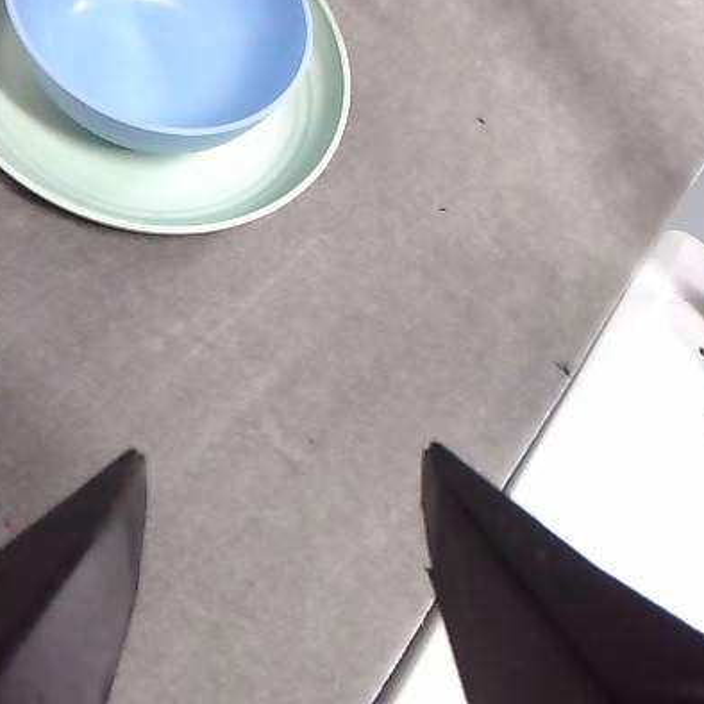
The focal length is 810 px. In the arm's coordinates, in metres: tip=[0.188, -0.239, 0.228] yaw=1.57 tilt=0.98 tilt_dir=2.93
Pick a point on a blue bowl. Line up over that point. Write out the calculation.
Blue bowl: at (159, 11)
Where the gripper would land: (117, 674)
Error right in the image ≈ -0.018 m (measured in the arm's xy plane; from this camera angle, the point appears right of the landing spot)
Error up in the image ≈ 0.309 m
Image right, in the arm's axes = (cos(yaw), sin(yaw)) = (cos(1.57), sin(1.57)) = (0.001, 1.000)
Image up, in the arm's axes = (-sin(yaw), cos(yaw)) = (-1.000, 0.001)
Move = error right × image right + error up × image up = -0.018 × (0.001, 1.000) + 0.309 × (-1.000, 0.001) = (-0.309, -0.018) m
Target = tip + move = (0.188, -0.239) + (-0.309, -0.018) = (-0.121, -0.257) m
Distance to move = √((-0.309)² + (-0.018)²) = 0.310 m
Lined up before the move (within 0.02 m)? 0.310 ≥ 0.02, so no
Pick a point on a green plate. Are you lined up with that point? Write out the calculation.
Green plate: at (231, 184)
Where the gripper would land: (117, 674)
Error right in the image ≈ 0.028 m
Error up in the image ≈ 0.218 m
Image right, in the arm's axes = (cos(yaw), sin(yaw)) = (cos(1.57), sin(1.57)) = (0.001, 1.000)
Image up, in the arm's axes = (-sin(yaw), cos(yaw)) = (-1.000, 0.001)
Move = error right × image right + error up × image up = 0.028 × (0.001, 1.000) + 0.218 × (-1.000, 0.001) = (-0.218, 0.028) m
Target = tip + move = (0.188, -0.239) + (-0.218, 0.028) = (-0.030, -0.211) m
Distance to move = √((-0.218)² + 0.028²) = 0.220 m
Lined up (within 0.02 m)? 0.220 ≥ 0.02, so no
